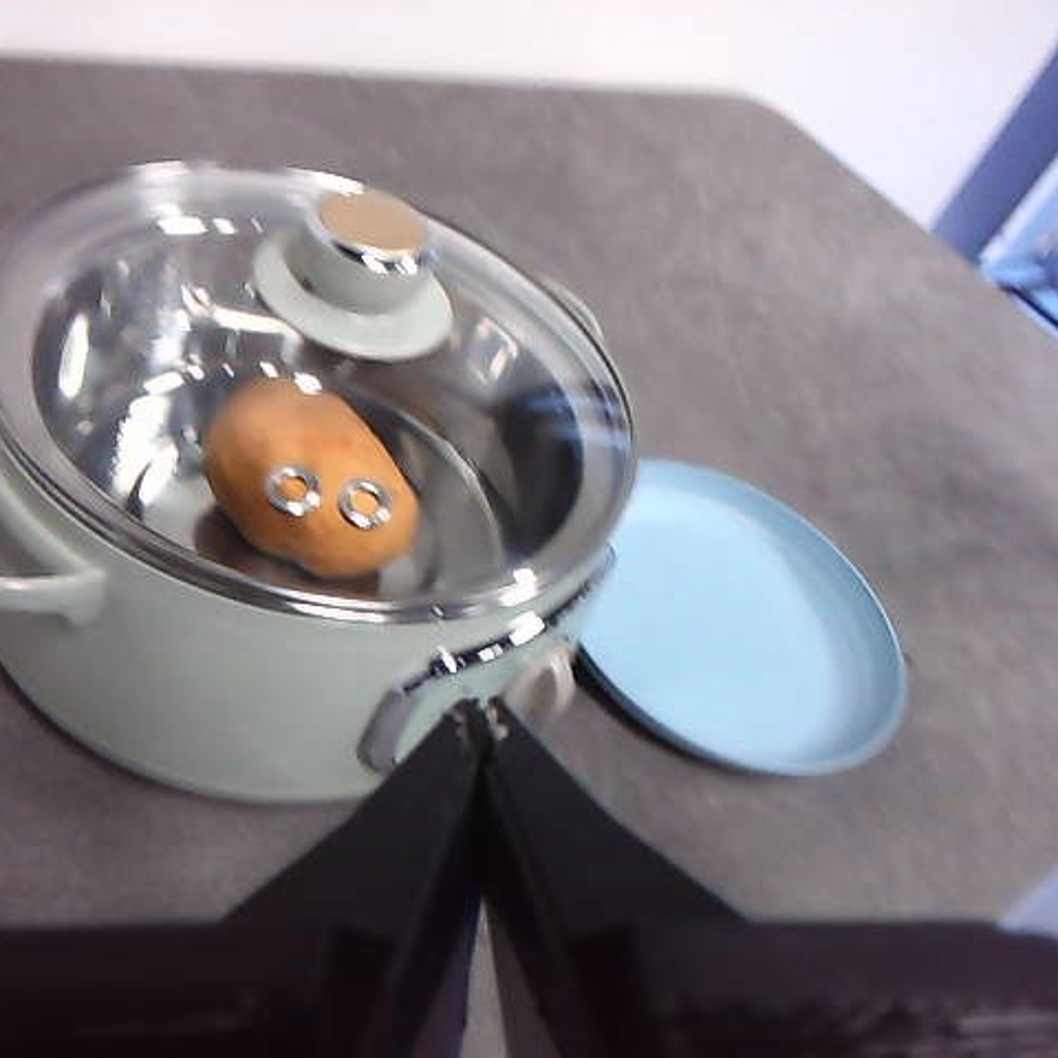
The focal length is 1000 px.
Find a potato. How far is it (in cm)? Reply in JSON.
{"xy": [278, 435], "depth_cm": 38.5}
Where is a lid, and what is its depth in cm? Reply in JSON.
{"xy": [170, 285], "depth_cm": 41.3}
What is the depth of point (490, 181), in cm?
81.4
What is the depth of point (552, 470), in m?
0.425
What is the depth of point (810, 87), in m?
1.217
